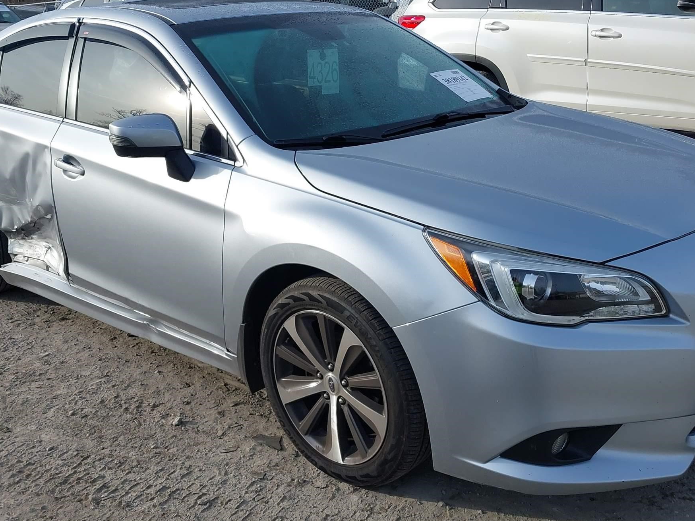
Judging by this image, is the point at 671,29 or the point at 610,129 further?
the point at 671,29

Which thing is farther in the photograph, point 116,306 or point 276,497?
point 116,306

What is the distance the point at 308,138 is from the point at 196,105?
1.64ft

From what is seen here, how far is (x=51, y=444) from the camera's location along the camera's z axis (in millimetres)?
3384

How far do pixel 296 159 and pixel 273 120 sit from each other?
31 centimetres

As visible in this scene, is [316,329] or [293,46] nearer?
[316,329]

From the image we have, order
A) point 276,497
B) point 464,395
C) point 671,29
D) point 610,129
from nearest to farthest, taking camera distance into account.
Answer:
point 464,395, point 276,497, point 610,129, point 671,29

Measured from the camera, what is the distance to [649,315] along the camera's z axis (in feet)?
7.92

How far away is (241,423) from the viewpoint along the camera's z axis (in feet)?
11.4

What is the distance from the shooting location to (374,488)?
115 inches

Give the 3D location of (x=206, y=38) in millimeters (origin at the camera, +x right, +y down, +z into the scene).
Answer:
(-607, -958, 3480)

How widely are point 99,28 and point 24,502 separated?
214 centimetres

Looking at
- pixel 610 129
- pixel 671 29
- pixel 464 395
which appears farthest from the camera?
pixel 671 29

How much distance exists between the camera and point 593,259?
2.43 m

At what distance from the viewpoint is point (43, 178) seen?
3944 millimetres

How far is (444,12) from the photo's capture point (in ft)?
25.7

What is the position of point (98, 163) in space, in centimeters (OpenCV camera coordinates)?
(-111, -43, 361)

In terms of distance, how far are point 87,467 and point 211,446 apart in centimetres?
48

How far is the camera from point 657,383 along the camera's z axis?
239 centimetres

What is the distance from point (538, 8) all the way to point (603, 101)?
3.60 ft

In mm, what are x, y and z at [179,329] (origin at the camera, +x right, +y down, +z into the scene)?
(-705, 286, 3428)

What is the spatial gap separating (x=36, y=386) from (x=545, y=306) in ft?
8.38

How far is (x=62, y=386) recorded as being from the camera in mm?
3854
